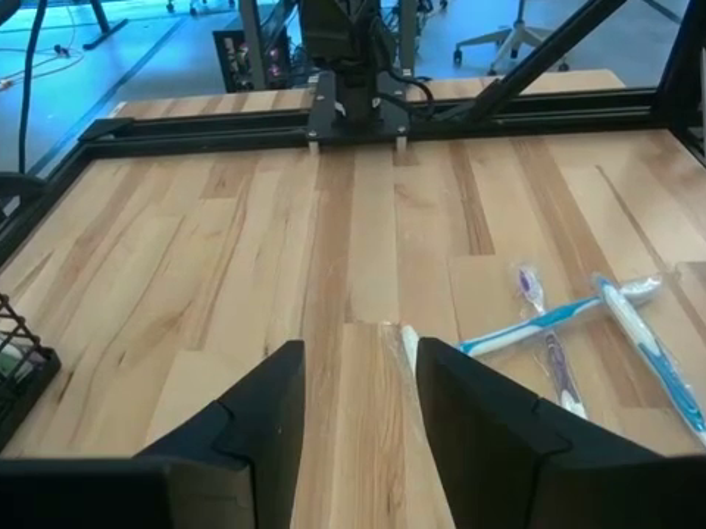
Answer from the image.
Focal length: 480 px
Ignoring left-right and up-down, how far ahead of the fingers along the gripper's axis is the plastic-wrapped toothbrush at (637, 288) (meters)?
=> 0.236 m
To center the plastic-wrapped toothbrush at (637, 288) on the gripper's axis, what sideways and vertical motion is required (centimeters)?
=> 22.8 cm right, then 8.1 cm down
